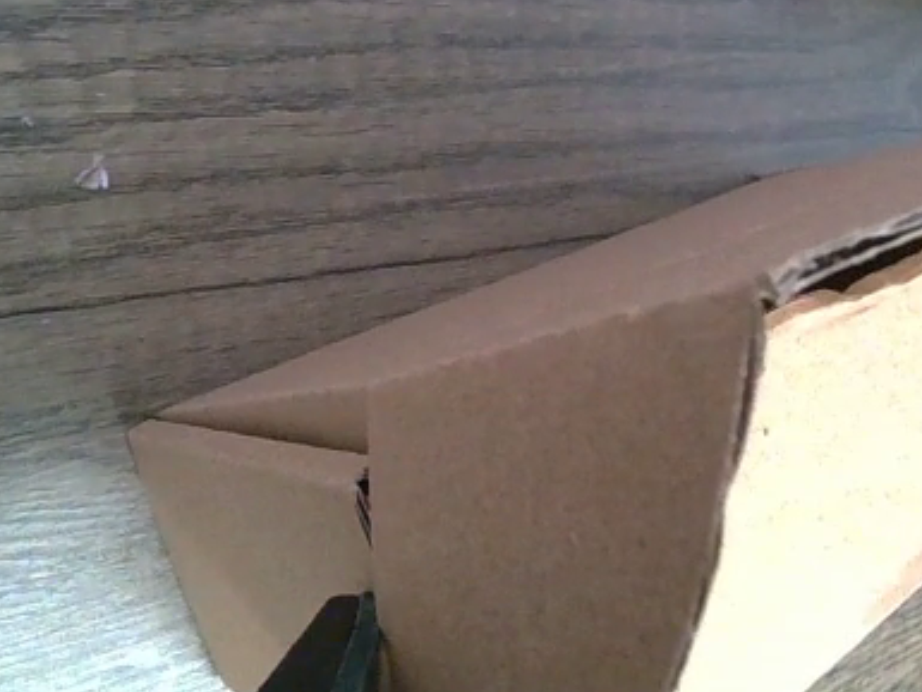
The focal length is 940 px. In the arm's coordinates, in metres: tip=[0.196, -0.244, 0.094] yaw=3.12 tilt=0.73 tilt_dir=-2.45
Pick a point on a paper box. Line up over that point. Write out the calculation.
Paper box: at (810, 374)
Where the gripper would land: (292, 565)
Offset right in the picture ≈ 0.051 m
Offset up in the picture ≈ 0.026 m
Picture right, in the arm's axes = (cos(yaw), sin(yaw)) = (cos(3.12), sin(3.12)) = (-1.000, 0.022)
Picture up, in the arm's axes = (-sin(yaw), cos(yaw)) = (-0.022, -1.000)
Move = offset right · picture right + offset up · picture up = 0.051 · (-1.000, 0.022) + 0.026 · (-0.022, -1.000) = (-0.052, -0.025) m
Goal = tip + move = (0.196, -0.244) + (-0.052, -0.025) = (0.144, -0.269) m
Distance to move = √((-0.052)² + (-0.025)²) = 0.058 m
Lined up already (within 0.02 m)? 0.058 ≥ 0.02, so no
